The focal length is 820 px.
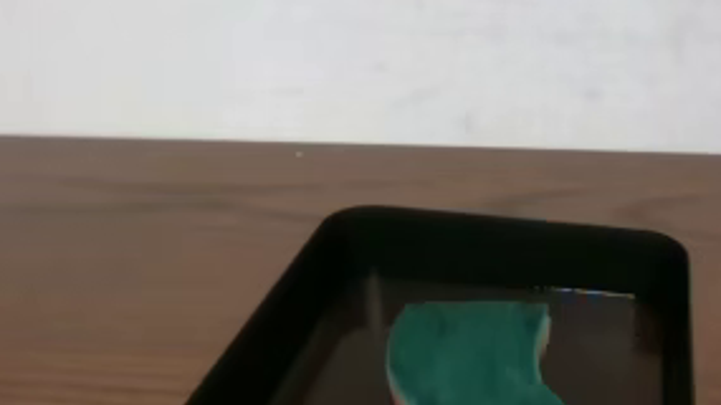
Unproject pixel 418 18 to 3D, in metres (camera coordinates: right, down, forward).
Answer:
(0.042, -0.125, 0.578)

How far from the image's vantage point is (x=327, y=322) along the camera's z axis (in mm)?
424

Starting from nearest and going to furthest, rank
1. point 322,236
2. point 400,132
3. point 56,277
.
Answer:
1. point 322,236
2. point 56,277
3. point 400,132

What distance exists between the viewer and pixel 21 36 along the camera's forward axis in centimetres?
65.6

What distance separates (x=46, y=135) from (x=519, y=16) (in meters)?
0.384

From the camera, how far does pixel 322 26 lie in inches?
23.50

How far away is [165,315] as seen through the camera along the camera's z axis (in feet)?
1.469

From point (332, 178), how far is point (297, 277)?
194 mm

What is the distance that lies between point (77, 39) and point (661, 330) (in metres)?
0.473

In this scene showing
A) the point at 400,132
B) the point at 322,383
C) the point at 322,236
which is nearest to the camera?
the point at 322,383

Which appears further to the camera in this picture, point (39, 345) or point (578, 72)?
point (578, 72)

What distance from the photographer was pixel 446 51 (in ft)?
1.915

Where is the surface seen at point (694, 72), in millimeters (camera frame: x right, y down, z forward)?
(230, -90, 549)

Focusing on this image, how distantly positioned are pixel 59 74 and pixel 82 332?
0.288 metres

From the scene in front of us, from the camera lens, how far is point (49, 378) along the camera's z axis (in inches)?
15.99

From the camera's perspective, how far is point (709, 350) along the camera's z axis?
37.8 cm

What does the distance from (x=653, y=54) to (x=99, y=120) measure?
0.419 m

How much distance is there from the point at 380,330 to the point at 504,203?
0.157m

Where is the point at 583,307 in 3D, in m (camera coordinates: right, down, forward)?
(0.116, 0.055, 0.415)

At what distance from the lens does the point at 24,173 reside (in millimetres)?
635

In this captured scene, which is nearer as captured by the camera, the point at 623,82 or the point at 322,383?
the point at 322,383

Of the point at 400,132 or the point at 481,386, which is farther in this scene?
the point at 400,132

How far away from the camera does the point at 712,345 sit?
38.2 centimetres
